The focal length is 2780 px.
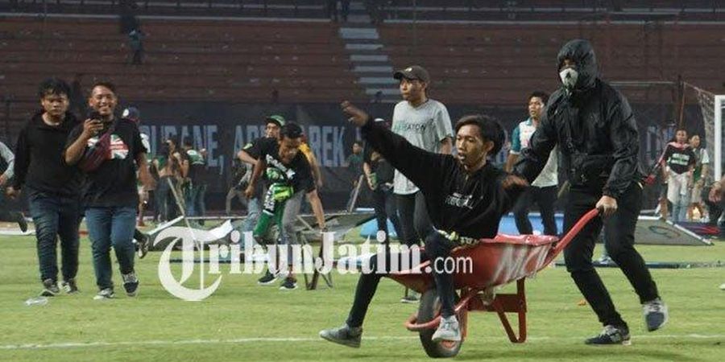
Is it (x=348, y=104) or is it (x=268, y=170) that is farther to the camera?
(x=268, y=170)

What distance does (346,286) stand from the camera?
85.5 feet

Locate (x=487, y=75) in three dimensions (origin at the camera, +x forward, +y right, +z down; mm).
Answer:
(70619, 3177, -2687)

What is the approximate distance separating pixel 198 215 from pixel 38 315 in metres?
35.1

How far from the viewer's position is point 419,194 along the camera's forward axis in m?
20.8

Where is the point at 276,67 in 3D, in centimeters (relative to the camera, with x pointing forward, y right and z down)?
(6880, -212, -282)

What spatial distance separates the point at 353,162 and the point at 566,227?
139ft

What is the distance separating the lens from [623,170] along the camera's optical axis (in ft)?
52.2

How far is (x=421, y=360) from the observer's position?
1512 centimetres

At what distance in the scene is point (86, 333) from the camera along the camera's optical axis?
18.1 meters

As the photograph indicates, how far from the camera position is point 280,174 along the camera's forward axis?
26001 mm

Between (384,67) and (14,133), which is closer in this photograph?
(14,133)

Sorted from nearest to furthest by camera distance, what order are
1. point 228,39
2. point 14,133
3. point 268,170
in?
point 268,170
point 14,133
point 228,39

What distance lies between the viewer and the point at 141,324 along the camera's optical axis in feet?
62.9

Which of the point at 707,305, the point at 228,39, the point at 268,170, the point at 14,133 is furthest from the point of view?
the point at 228,39

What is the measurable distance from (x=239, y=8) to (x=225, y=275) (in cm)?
4261

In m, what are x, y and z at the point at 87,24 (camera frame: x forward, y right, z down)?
(69.37, -6.85, -3.90)

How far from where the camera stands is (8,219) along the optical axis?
51352 millimetres

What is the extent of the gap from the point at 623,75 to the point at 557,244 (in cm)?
5491

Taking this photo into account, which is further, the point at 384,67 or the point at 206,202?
the point at 384,67

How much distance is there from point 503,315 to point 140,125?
41.3m

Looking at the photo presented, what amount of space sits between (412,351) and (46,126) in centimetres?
783

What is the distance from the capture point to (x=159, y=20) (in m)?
69.9
